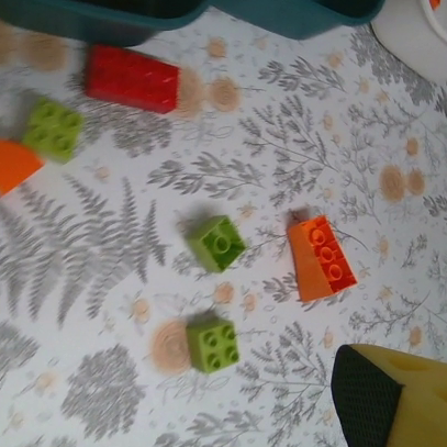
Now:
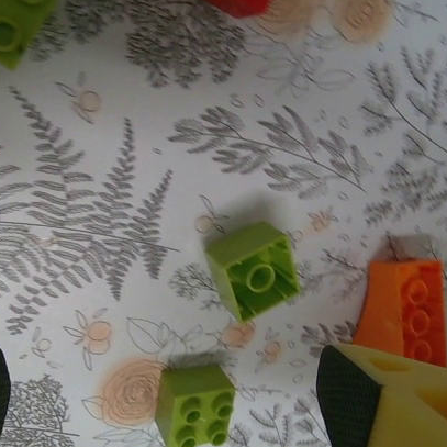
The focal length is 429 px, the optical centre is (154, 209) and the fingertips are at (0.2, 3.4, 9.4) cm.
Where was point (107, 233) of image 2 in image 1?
[129, 243]
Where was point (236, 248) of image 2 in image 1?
[203, 231]
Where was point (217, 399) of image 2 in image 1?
[224, 329]
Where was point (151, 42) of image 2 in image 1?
[124, 136]
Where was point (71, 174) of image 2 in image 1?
[103, 212]
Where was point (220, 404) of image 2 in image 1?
[227, 332]
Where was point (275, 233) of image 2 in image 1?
[220, 217]
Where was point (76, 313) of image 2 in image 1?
[124, 297]
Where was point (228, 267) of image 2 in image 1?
[202, 244]
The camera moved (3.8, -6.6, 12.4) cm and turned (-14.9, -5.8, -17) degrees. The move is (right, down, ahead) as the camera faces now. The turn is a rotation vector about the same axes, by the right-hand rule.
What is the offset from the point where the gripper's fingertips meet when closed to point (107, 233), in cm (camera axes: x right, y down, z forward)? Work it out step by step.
In image 1: (129, 243)
Lens distortion: small
Without the rotation = (129, 243) rotated by (14.9, 5.8, 17) degrees = (180, 130)
Parallax in y = 130 - 233 = -103 px
Pixels from centre = 130 - 209 = -79 px
Depth = (focal length * move down - pixels from centre * move ahead) / parallax = (429 * (-6.6) - (-79) * 12.4) / (-103) = (-2831.4 - (-979.6)) / (-103) = -1851.8 / (-103) = 18.0 cm
Right of the camera = (x - centre x) * depth / focal length = (107 - 154) * 18.0 / 429 = -2.0 cm
Down from the camera = (y - centre y) * depth / focal length = (233 - 209) * 18.0 / 429 = 1.0 cm
From the fingertips = (right, down, depth) - fingertips = (-2.0, 1.0, 18.0) - (0.2, 3.4, 9.4) = (-2.2, -2.4, 8.6) cm
If I closed now, would that point be between the fingertips? no
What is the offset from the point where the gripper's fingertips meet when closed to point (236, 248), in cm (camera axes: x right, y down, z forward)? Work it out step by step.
In image 1: (203, 231)
Lens distortion: small
Without the rotation = (203, 231) rotated by (14.9, 5.8, 17) degrees = (256, 140)
Parallax in y = 140 - 248 = -108 px
Pixels from centre = 140 - 209 = -69 px
Depth = (focal length * move down - pixels from centre * move ahead) / parallax = (429 * (-6.6) - (-69) * 12.4) / (-108) = (-2831.4 - (-855.6)) / (-108) = -1975.8 / (-108) = 18.3 cm
Right of the camera = (x - centre x) * depth / focal length = (236 - 154) * 18.3 / 429 = 3.5 cm
Down from the camera = (y - centre y) * depth / focal length = (248 - 209) * 18.3 / 429 = 1.7 cm
From the fingertips = (right, down, depth) - fingertips = (3.5, 1.7, 18.3) - (0.2, 3.4, 9.4) = (3.3, -1.7, 8.9) cm
If I closed now, would that point be between the fingertips? no
